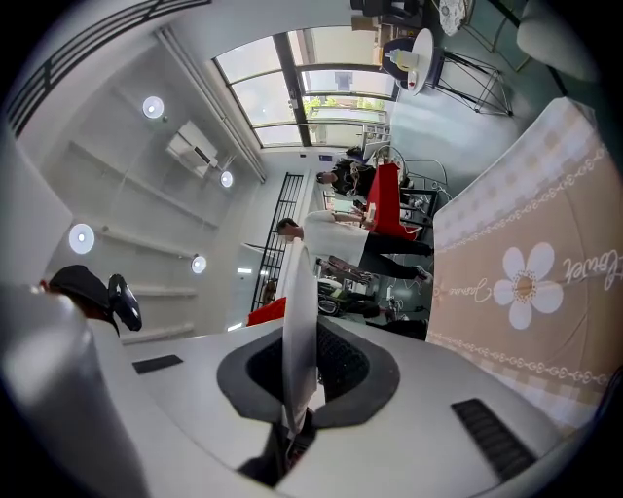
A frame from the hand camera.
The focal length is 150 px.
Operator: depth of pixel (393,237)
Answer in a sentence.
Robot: The depth of pixel (393,237) is 1.314 metres.
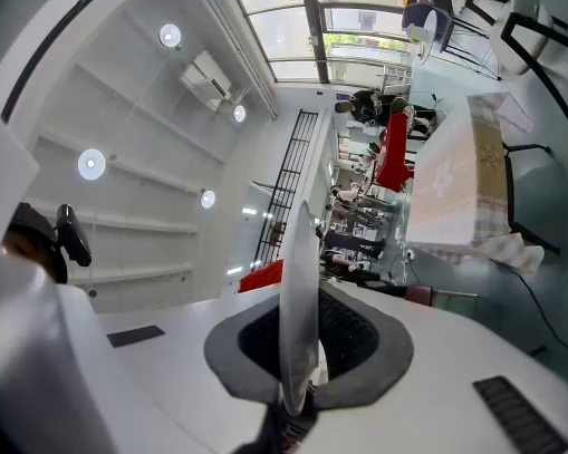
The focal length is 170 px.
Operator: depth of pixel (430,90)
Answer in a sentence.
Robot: The depth of pixel (430,90) is 1.653 metres.
